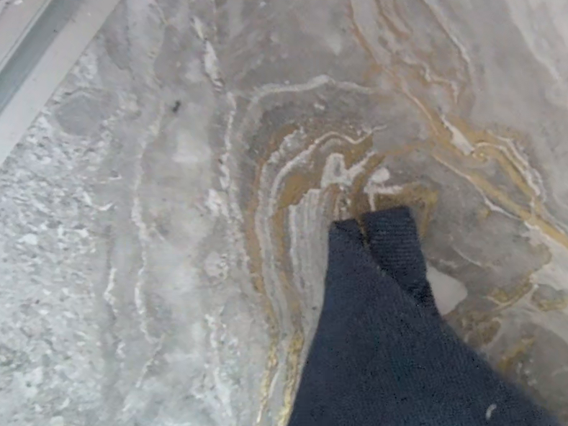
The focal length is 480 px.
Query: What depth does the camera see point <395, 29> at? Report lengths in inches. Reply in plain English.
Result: From the viewpoint of this photo, point <395, 29> is 4.8 in away.
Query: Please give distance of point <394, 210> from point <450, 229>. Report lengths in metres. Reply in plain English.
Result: distance from point <394, 210> to point <450, 229> is roughly 0.015 m
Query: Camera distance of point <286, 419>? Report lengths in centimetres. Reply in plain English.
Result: Point <286, 419> is at a depth of 13.1 cm.
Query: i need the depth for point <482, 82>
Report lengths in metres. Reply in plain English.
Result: Point <482, 82> appears at a camera distance of 0.117 m.
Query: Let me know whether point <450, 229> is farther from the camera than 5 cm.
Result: yes
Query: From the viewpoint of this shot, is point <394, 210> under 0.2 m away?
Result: yes
